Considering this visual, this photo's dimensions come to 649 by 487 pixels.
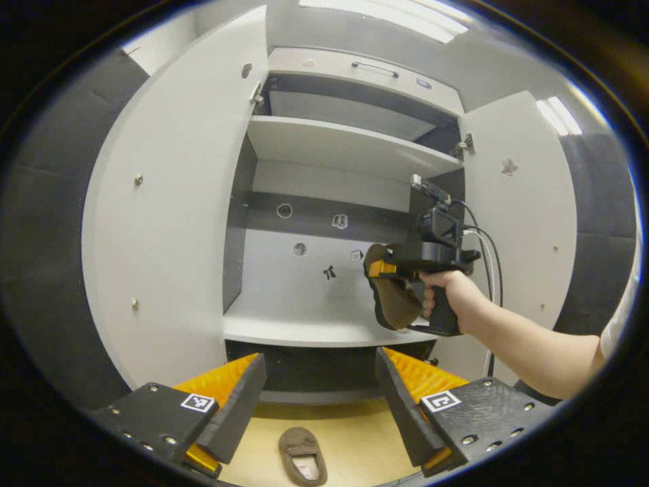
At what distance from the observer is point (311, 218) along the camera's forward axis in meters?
0.594

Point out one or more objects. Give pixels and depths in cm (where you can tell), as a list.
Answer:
- shelf (300, 328): 41.2 cm
- grey shoe cabinet (314, 145): 44.5 cm
- wooden floor (368, 446)

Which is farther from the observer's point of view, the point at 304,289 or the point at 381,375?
the point at 304,289

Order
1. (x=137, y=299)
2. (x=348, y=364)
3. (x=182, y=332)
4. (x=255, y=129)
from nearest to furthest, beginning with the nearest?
1. (x=137, y=299)
2. (x=182, y=332)
3. (x=255, y=129)
4. (x=348, y=364)

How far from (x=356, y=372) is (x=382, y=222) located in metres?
0.496

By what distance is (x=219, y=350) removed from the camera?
12.23 inches

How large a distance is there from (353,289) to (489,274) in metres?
0.395

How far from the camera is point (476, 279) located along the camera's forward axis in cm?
34.8

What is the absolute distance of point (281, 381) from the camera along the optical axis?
1.362ft

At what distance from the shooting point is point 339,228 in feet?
1.994

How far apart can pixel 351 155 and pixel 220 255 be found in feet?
1.281

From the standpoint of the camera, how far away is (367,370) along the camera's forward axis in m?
0.493

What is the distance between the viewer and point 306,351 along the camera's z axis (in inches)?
22.59

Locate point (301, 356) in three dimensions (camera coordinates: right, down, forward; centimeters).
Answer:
(-6.4, 37.3, 54.5)

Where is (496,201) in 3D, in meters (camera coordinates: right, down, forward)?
(0.334, -0.093, 0.311)

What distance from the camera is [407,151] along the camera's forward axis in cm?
41.0

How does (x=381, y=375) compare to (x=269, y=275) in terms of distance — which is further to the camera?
(x=269, y=275)

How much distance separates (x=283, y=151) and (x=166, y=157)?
1.357 ft
